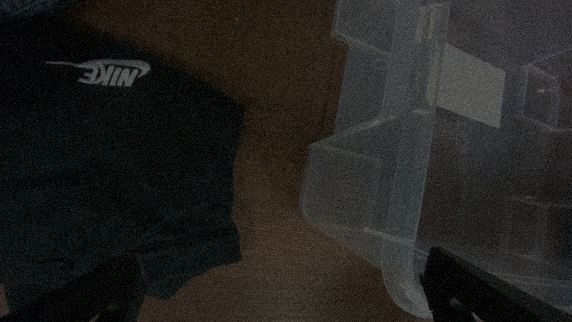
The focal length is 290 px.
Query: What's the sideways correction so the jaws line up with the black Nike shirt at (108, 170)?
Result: Left by 10.3 centimetres.
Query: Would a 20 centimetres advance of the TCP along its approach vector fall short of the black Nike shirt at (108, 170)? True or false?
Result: False.
